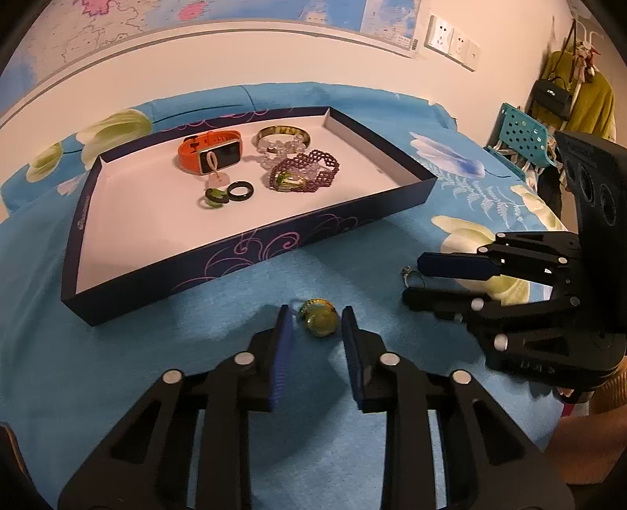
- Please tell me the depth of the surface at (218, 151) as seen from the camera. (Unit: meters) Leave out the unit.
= 0.189
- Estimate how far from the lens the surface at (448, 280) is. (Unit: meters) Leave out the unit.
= 0.163
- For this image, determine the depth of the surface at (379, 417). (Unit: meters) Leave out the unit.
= 0.099
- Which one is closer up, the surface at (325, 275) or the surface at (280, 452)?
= surface at (280, 452)
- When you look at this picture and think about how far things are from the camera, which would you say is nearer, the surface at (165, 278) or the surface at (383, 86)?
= surface at (165, 278)
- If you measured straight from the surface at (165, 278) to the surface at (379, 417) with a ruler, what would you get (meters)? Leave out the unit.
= 0.133
